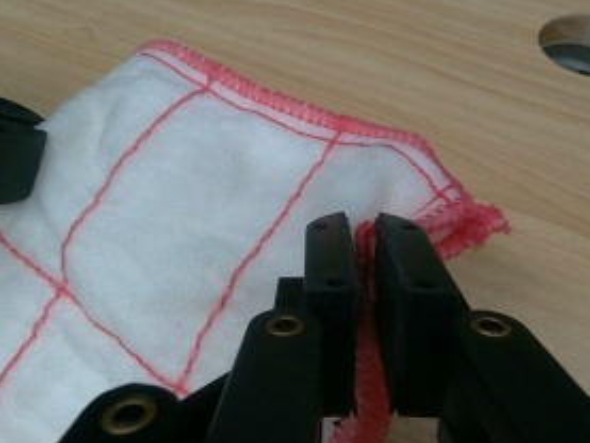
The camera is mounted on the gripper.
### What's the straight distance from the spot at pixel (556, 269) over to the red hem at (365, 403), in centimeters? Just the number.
10.1

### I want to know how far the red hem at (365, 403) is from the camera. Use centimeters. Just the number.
9.1

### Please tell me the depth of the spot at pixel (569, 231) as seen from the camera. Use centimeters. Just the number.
16.3

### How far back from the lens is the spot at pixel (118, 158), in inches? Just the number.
5.0

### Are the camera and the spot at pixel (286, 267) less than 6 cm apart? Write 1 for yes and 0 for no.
0

